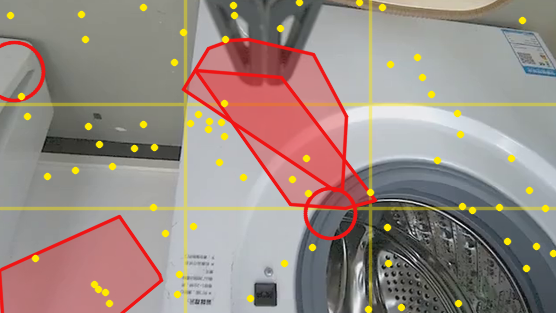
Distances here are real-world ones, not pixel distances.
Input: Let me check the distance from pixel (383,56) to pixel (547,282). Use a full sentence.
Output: The vector from pixel (383,56) to pixel (547,282) has a length of 36 cm.
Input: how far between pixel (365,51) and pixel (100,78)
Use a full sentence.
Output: Measured point to point, pixel (365,51) and pixel (100,78) are 55 cm apart.
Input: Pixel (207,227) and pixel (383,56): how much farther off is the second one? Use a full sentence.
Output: The offset in depth of pixel (383,56) relative to pixel (207,227) is 19 cm.
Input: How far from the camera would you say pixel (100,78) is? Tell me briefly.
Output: Along the camera's viewing axis, pixel (100,78) is 88 cm out.
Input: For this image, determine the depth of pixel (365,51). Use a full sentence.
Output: As far as I can tell, pixel (365,51) is 65 cm from the camera.
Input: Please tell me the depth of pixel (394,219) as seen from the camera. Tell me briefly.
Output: The depth of pixel (394,219) is 89 cm.
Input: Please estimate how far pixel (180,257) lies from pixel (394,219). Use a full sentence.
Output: The actual distance between pixel (180,257) and pixel (394,219) is close to 56 cm.
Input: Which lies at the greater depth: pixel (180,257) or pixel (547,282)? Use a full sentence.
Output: Between pixel (180,257) and pixel (547,282), the one lying at greater depth is pixel (547,282).
